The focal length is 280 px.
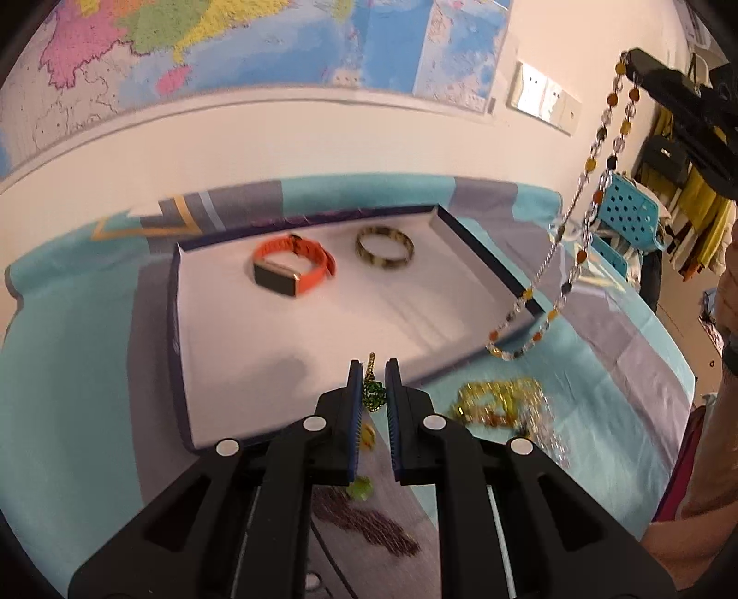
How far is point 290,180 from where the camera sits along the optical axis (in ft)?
0.969

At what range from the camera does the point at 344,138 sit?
297 millimetres

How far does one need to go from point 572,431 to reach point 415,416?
19.7cm

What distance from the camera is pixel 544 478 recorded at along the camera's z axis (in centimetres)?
5.2

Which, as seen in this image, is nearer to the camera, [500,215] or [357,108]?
[357,108]

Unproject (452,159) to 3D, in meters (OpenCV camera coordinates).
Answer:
(0.123, -0.207, 0.381)

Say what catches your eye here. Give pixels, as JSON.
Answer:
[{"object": "cloth", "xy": [69, 368]}, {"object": "dark beaded strand", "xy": [364, 520]}]

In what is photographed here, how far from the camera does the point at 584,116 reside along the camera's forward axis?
40.2cm

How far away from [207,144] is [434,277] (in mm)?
278

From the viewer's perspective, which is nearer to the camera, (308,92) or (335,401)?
(335,401)

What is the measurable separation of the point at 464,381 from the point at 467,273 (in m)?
0.132

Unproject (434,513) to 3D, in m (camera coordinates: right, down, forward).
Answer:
(0.038, 0.131, 0.132)

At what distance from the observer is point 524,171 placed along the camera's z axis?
1.509 ft

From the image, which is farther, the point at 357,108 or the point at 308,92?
the point at 357,108

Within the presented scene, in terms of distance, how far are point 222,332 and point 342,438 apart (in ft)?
0.514

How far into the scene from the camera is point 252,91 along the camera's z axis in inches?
8.37

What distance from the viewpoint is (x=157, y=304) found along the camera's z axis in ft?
0.642

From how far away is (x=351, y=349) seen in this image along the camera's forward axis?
20.5 cm
